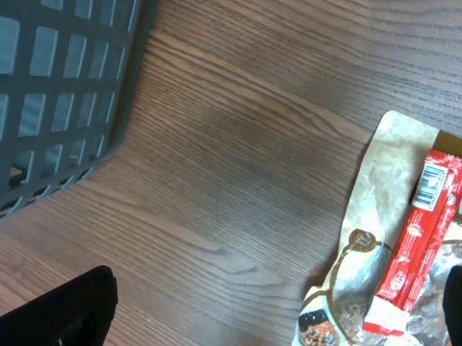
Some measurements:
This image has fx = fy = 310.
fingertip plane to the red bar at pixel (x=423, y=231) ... 11.6cm
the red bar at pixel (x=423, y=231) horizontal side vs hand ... Right
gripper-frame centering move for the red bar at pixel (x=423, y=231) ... Right by 11.0cm and down by 6.6cm
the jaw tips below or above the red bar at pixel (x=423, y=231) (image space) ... Below
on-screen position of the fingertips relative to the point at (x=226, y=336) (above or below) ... Above
